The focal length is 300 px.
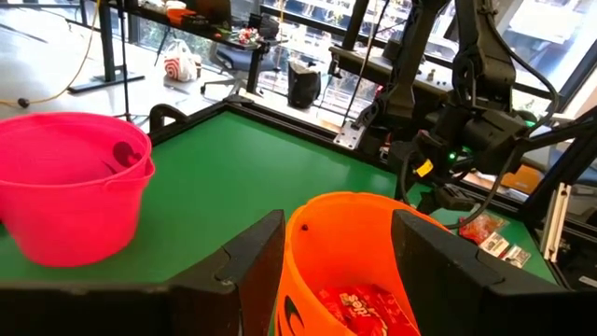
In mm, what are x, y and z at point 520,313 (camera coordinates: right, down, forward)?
(34, 22, 47)

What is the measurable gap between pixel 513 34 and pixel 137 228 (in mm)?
3554

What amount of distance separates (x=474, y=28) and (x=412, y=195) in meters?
0.309

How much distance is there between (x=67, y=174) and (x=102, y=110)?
89.47 inches

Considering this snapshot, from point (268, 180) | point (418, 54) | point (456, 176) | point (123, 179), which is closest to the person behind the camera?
point (123, 179)

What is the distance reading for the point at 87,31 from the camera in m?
3.404

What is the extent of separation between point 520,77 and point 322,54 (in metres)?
1.989

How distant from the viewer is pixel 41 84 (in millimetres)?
2295

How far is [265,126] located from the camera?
2.318 ft

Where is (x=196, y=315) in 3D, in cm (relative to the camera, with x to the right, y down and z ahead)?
(-1.5, 2.0, 4.2)

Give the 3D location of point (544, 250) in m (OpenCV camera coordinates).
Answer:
(0.443, 0.145, 0.545)

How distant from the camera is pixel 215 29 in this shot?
6.244ft

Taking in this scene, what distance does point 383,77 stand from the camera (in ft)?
3.316

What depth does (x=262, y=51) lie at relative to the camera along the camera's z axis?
6.748 feet

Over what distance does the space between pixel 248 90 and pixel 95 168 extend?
199.7cm

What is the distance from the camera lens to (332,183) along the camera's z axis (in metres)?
0.572

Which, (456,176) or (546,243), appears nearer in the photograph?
(456,176)

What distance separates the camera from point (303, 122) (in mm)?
743

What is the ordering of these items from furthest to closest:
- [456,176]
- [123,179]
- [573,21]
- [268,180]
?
[573,21], [268,180], [456,176], [123,179]

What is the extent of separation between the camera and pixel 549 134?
1.809ft

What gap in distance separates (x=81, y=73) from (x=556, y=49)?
168.34 inches

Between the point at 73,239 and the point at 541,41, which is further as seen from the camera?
the point at 541,41

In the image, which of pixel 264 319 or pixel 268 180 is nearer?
pixel 264 319
